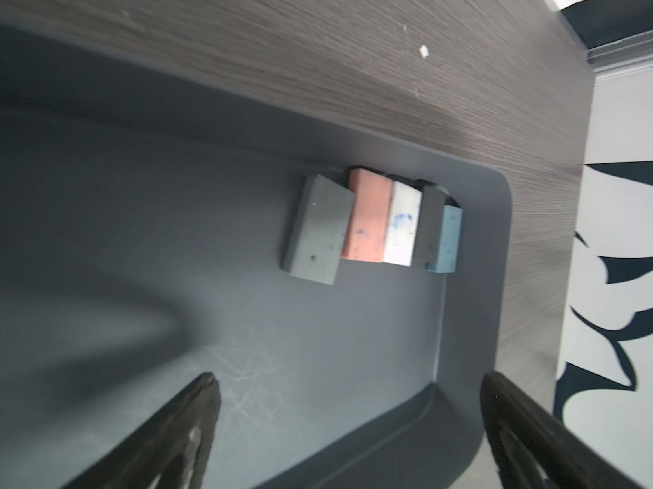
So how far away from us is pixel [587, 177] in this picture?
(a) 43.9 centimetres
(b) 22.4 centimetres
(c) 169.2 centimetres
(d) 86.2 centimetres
(a) 43.9 centimetres
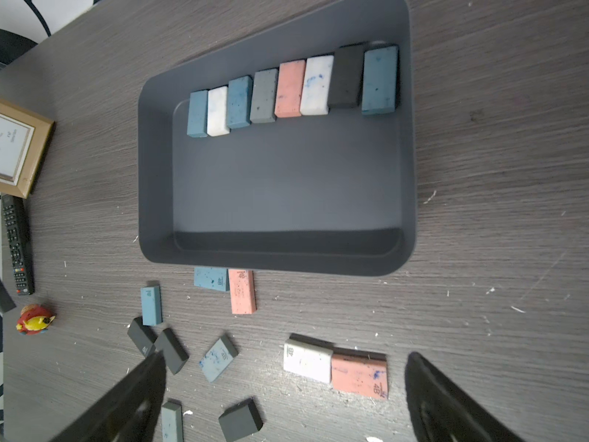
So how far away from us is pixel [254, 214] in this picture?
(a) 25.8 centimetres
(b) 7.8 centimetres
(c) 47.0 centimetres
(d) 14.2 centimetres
(a) 25.8 centimetres
